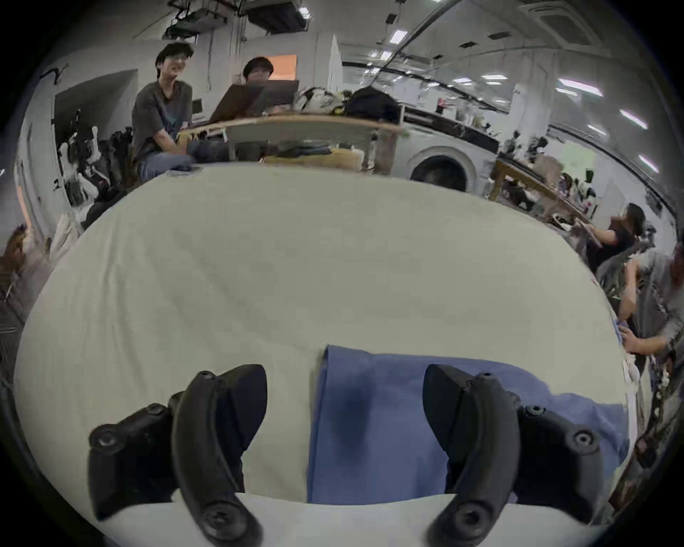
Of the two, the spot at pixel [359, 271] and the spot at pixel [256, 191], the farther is the spot at pixel [256, 191].
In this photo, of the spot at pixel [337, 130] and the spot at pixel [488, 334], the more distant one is the spot at pixel [337, 130].
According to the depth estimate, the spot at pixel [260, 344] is 0.183 m from the camera.
